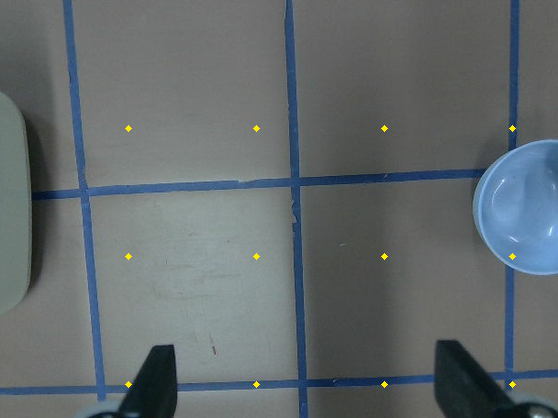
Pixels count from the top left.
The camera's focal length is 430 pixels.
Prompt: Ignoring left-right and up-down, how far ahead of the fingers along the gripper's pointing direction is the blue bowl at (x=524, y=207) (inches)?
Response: 12.5 inches

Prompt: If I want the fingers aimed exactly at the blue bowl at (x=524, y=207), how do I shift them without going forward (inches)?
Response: right: 10.6 inches; up: 0.5 inches

